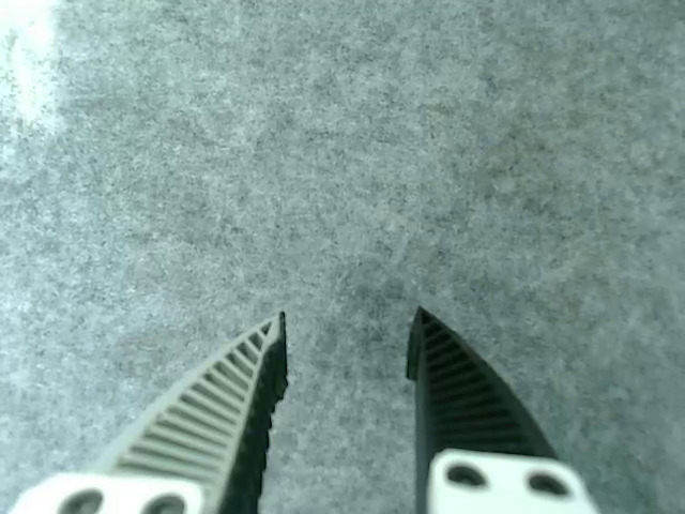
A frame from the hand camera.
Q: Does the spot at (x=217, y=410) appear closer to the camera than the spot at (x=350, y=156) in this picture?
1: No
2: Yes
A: 2: Yes
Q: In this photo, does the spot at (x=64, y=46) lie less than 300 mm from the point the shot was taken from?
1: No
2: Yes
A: 2: Yes
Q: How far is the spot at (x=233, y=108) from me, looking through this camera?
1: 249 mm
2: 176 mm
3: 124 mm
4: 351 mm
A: 2: 176 mm
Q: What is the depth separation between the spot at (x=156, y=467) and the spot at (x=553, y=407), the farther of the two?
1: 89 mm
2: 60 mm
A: 1: 89 mm
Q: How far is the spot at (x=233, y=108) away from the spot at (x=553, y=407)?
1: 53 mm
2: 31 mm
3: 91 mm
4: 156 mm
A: 4: 156 mm
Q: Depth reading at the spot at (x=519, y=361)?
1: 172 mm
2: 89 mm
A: 1: 172 mm
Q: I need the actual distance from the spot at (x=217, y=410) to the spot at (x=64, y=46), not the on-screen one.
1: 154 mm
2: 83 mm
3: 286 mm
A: 1: 154 mm
